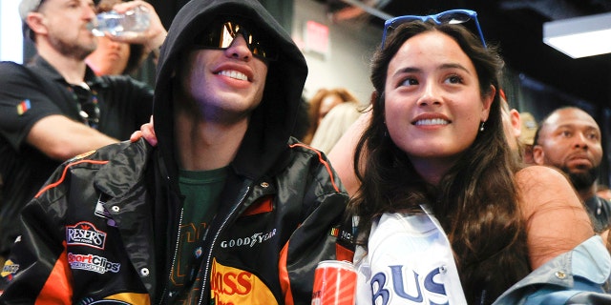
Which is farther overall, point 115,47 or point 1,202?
point 115,47

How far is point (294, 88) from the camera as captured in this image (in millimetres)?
2256

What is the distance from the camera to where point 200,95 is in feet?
7.02

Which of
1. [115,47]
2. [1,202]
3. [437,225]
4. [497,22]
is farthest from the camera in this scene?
[497,22]

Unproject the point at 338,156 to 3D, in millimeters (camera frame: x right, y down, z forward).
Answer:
(109, 14, 2572)

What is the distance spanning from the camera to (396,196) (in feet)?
6.50

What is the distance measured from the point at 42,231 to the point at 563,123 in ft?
9.95

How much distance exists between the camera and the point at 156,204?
2051 millimetres

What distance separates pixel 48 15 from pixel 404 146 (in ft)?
5.80

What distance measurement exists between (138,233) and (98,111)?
114 cm

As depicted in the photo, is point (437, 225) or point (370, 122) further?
point (370, 122)

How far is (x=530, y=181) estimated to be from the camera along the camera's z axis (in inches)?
72.6

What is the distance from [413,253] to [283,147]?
551 millimetres

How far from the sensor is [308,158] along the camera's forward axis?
7.07 feet

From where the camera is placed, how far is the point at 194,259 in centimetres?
201

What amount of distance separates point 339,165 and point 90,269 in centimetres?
92

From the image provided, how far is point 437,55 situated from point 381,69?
0.20 metres

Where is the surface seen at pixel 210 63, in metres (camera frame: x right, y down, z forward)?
(-0.26, -0.24, 2.13)

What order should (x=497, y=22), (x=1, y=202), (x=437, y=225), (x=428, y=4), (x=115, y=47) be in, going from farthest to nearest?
(x=497, y=22) > (x=428, y=4) > (x=115, y=47) > (x=1, y=202) > (x=437, y=225)

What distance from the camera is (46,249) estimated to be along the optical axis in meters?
1.95

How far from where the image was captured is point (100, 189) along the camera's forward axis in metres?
1.99

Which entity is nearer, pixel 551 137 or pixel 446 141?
pixel 446 141

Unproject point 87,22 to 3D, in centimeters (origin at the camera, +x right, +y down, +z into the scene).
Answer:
(-88, -53, 314)
